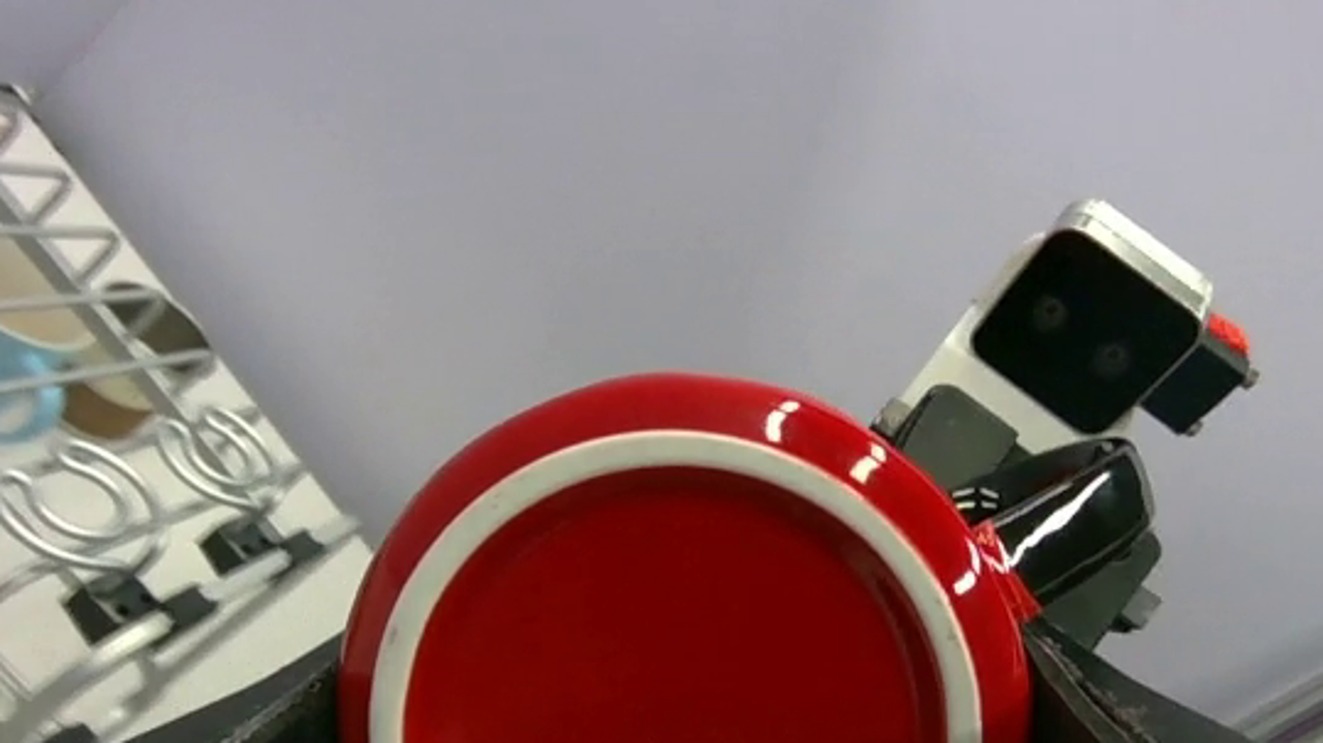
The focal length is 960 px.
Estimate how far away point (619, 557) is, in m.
0.113
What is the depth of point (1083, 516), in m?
0.199
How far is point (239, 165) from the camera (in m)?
0.818
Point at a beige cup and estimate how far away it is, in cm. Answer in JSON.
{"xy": [104, 408], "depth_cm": 60.9}
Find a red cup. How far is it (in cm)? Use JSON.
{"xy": [686, 670], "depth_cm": 11.4}
